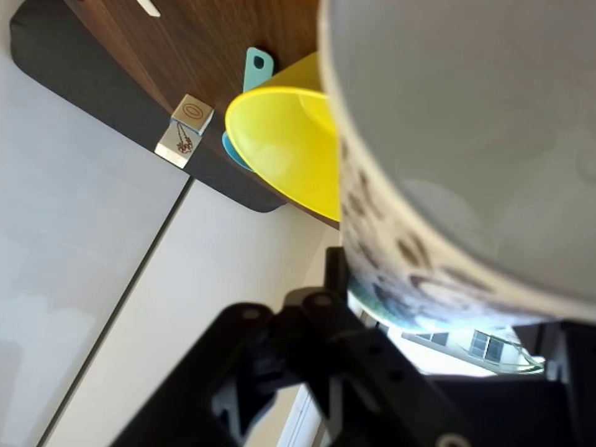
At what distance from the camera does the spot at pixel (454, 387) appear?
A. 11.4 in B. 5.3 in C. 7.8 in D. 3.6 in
D
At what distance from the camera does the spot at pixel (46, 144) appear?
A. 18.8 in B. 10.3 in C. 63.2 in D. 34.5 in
C
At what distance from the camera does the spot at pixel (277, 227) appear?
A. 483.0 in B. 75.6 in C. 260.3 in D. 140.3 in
B
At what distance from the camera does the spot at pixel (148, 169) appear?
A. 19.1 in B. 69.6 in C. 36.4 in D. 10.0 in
B
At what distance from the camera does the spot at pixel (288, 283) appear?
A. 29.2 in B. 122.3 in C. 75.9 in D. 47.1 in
C
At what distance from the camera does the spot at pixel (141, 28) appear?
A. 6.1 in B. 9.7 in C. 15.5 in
C
